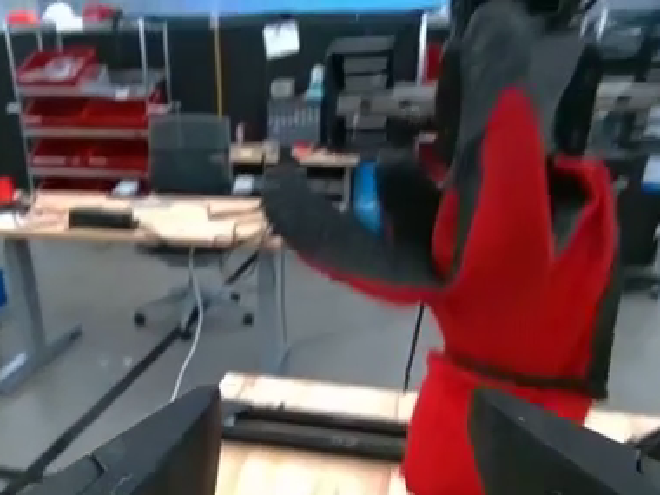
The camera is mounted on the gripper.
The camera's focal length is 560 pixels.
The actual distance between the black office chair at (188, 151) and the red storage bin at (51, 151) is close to 236cm.
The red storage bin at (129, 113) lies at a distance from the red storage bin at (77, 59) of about 65cm.
